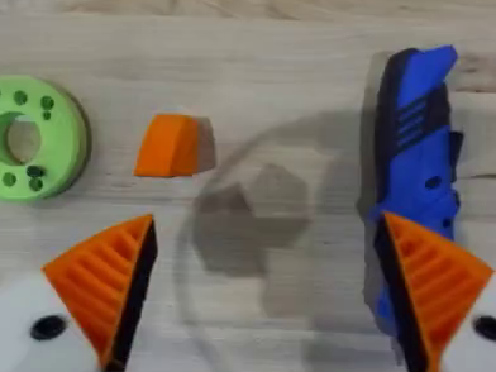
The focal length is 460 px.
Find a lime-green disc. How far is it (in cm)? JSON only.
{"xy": [13, 96], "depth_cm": 32.0}
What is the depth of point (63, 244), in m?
0.349
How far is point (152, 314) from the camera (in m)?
0.351
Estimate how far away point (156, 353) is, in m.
0.353
